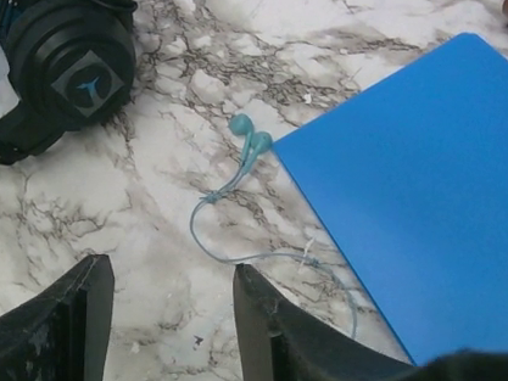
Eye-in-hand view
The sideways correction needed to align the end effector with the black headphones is 3 in to the left.
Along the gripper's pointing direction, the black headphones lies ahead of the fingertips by 9 in.
